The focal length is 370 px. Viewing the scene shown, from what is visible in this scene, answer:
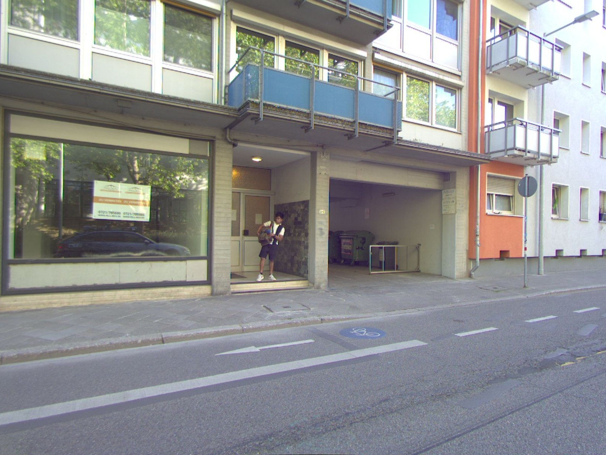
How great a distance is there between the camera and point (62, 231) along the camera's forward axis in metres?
18.7

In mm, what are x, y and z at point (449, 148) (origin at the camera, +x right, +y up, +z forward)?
(4168, 2160, 10473)

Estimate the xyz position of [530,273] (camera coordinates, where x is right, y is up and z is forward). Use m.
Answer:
(7.99, -1.57, 12.84)

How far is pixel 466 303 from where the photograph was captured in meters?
8.30

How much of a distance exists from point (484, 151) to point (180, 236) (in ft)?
32.9

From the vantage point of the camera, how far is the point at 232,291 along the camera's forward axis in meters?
8.44

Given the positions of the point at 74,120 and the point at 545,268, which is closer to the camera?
the point at 74,120

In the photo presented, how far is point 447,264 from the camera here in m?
12.1

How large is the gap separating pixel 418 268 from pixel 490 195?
11.7 feet

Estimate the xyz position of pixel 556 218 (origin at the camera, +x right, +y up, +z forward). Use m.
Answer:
(10.13, 0.33, 14.60)

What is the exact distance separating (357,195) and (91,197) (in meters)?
11.3

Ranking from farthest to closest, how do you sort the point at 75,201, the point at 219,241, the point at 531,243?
the point at 75,201
the point at 531,243
the point at 219,241

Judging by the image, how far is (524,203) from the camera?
13.6m

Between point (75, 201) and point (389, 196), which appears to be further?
point (75, 201)

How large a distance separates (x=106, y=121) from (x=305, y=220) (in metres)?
4.86

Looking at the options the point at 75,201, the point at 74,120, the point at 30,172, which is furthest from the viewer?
the point at 75,201

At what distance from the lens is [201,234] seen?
877 cm

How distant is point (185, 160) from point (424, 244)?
28.3 ft

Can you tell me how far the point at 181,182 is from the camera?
431 inches

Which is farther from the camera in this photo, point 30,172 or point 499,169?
point 499,169

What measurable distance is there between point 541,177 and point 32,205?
1735 cm

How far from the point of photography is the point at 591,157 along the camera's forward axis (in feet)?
52.2

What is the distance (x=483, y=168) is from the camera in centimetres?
1238
